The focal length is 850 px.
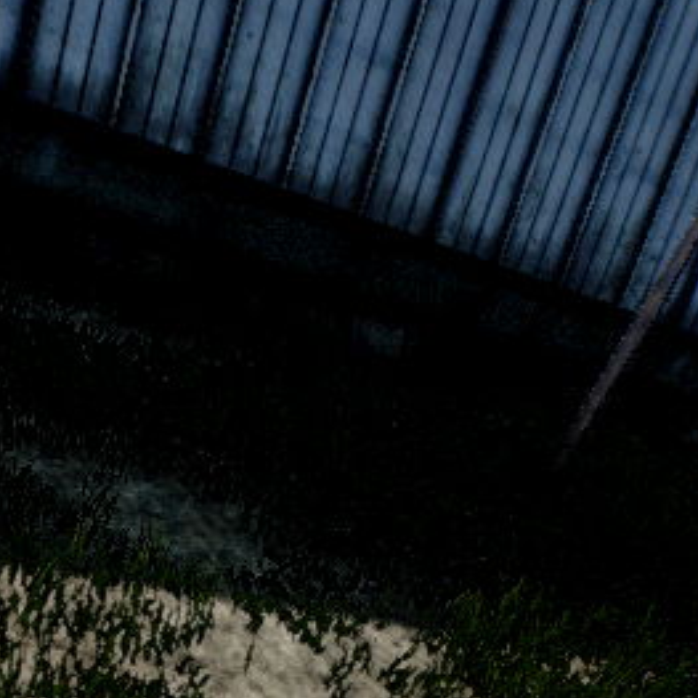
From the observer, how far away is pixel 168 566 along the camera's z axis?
650 centimetres

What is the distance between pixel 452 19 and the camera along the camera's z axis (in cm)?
1566

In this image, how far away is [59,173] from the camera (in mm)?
13391

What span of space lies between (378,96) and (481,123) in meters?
1.99

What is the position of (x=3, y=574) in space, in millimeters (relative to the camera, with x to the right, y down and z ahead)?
(-2427, 1571, 5505)

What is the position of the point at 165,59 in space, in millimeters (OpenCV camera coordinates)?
(-2871, -4165, 13742)

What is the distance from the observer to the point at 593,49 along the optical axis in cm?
1686

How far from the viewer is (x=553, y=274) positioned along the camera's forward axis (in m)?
17.2

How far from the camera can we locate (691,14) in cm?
1759

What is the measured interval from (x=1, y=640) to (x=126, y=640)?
795mm

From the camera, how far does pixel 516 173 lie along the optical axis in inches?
653

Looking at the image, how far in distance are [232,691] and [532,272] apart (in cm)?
1284

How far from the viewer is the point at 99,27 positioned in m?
13.3

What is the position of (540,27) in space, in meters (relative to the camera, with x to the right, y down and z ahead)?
(2.98, -5.05, 16.36)

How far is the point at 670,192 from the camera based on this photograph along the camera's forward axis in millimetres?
18031
